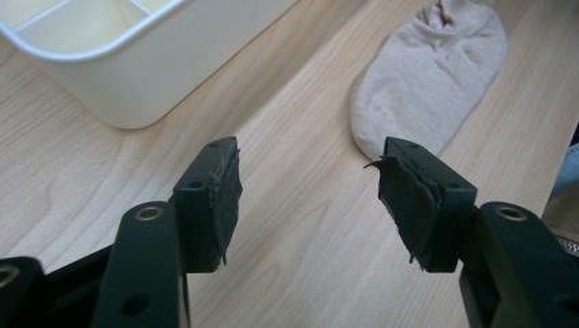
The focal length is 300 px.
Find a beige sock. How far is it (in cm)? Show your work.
Pixel: (425, 81)
Endpoints: (382, 48), (470, 109)
Size in pixels = sqrt((470 - 382)^2 + (109 - 48)^2) = 107 px
Actual size ≈ 8.4 cm
Depth = focal length * actual size / size in pixels = 300 * 8.4 / 107 = 23.6 cm
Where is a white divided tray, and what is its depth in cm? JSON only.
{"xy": [129, 51], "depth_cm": 13.0}
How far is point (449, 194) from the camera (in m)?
0.07
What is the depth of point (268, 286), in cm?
16.8
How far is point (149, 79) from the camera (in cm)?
15.5
